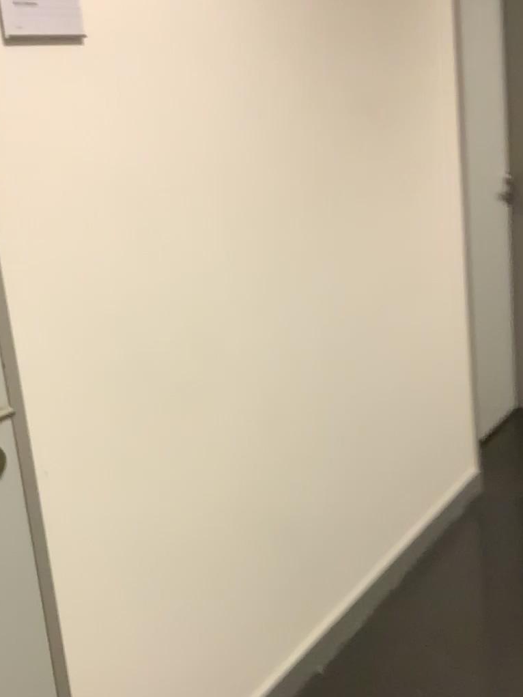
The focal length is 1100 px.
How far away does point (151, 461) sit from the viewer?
87.0 inches

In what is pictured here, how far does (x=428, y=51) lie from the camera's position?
3.56m

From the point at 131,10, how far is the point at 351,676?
1677 mm

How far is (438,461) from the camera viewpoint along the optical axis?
148 inches

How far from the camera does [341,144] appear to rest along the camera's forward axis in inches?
117

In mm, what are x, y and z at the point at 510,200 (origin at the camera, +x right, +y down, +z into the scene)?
(1034, -614, 4689)

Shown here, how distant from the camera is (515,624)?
2.94 m

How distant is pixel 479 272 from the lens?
14.7 feet

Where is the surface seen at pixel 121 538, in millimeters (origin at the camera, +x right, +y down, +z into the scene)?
(-272, 369, 2110)

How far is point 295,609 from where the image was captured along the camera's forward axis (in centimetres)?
281

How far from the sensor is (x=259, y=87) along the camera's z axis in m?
2.58

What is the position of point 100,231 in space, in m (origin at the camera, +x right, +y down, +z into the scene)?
(-0.30, -0.22, 2.04)

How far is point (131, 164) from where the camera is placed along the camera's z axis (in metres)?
2.13

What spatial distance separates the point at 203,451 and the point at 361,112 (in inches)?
47.0
